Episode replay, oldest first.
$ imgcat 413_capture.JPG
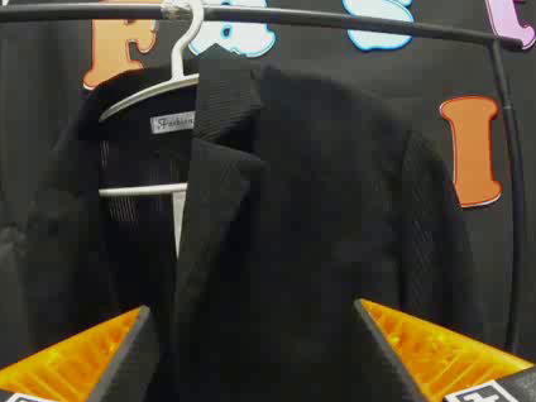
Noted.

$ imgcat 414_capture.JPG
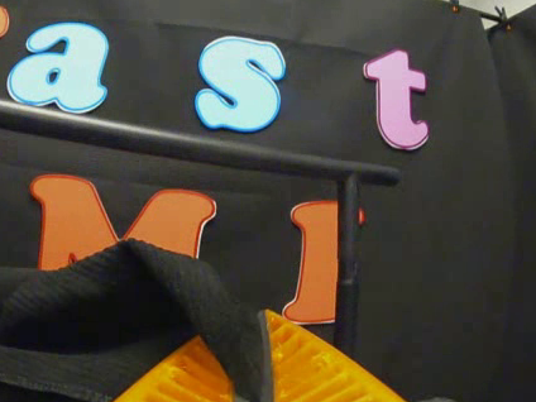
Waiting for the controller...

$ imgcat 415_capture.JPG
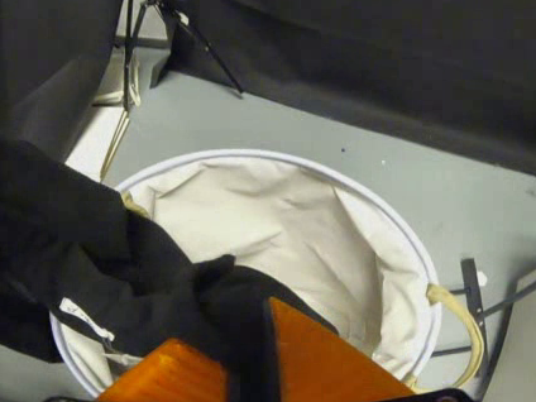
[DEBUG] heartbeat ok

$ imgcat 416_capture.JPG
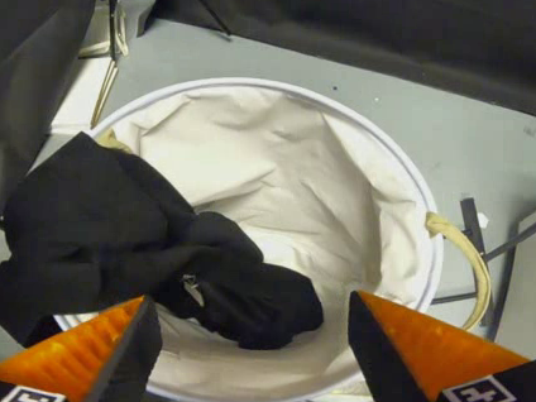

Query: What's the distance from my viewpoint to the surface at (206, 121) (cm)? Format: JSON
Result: {"estimate_cm": 44}
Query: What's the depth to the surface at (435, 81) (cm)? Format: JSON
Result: {"estimate_cm": 92}
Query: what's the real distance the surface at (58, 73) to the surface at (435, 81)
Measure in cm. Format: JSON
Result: {"estimate_cm": 99}
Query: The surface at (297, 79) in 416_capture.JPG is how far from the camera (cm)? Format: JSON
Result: {"estimate_cm": 99}
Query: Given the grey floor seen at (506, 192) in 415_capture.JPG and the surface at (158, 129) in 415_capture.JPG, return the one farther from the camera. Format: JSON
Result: {"estimate": "surface at (158, 129) in 415_capture.JPG"}
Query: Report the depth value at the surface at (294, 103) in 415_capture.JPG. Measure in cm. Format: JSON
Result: {"estimate_cm": 107}
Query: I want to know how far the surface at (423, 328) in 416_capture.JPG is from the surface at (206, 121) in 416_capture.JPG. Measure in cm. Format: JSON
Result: {"estimate_cm": 37}
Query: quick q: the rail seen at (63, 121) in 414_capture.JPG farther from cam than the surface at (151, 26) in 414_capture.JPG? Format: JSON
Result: {"estimate": false}
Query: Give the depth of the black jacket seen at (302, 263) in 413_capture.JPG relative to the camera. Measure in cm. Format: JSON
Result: {"estimate_cm": 26}
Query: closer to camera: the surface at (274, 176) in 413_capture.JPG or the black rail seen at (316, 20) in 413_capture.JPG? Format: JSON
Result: {"estimate": "surface at (274, 176) in 413_capture.JPG"}
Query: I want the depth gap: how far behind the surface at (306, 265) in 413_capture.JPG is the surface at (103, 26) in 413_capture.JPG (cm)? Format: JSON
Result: {"estimate_cm": 78}
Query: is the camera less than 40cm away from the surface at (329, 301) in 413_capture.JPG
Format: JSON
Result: {"estimate": true}
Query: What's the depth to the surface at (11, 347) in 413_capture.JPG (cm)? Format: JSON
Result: {"estimate_cm": 98}
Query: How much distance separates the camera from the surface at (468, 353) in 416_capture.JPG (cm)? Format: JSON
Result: {"estimate_cm": 10}
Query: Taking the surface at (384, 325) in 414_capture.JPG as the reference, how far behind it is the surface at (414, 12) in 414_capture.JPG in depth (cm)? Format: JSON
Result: {"estimate_cm": 13}
